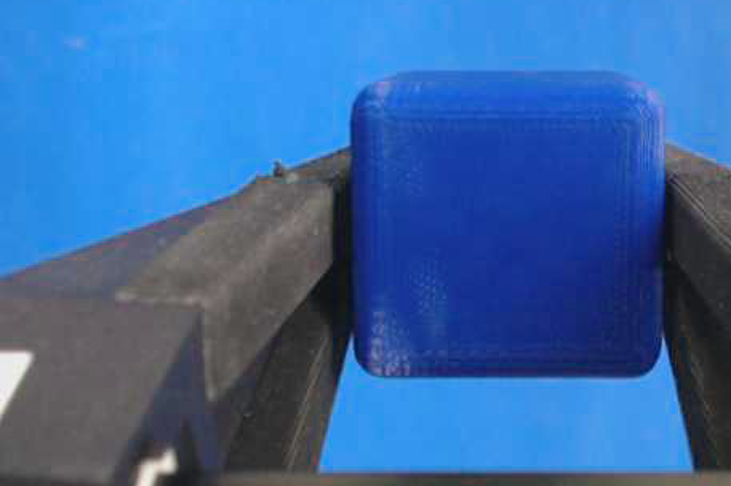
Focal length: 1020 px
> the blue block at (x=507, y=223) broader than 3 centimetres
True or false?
true
